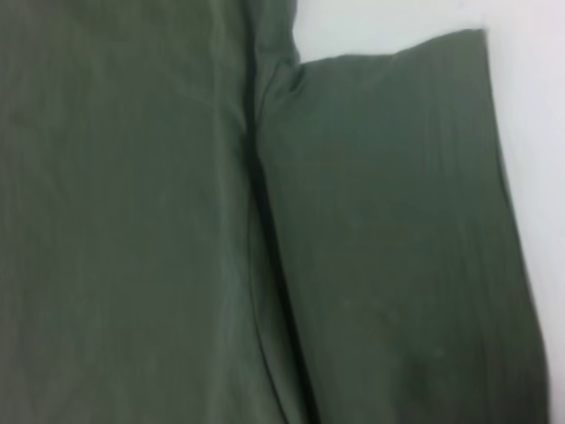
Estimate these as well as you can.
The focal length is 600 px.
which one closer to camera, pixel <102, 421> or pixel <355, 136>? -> pixel <355, 136>
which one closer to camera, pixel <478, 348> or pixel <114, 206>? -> pixel <478, 348>
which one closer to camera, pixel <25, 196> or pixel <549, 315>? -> pixel <549, 315>
